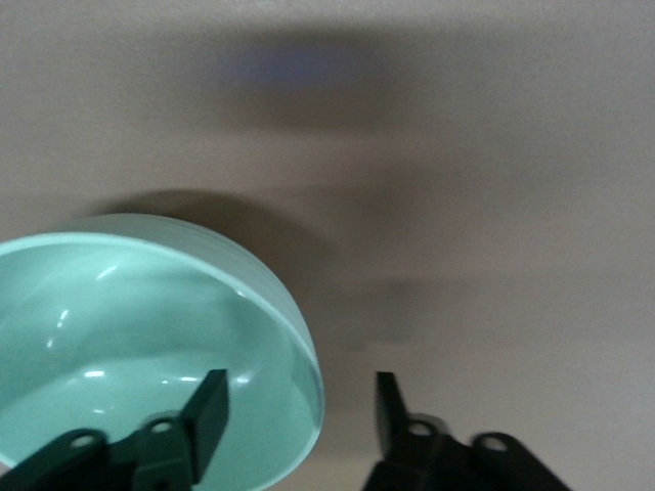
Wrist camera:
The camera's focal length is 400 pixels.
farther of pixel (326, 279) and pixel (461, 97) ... pixel (326, 279)
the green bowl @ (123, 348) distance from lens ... 17.8 cm
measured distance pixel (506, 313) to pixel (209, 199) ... 14.5 cm
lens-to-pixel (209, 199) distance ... 16.0 cm
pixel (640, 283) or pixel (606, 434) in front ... pixel (640, 283)
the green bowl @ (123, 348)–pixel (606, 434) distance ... 26.9 cm
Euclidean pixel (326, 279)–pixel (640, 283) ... 14.3 cm
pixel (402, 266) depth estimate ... 17.5 cm
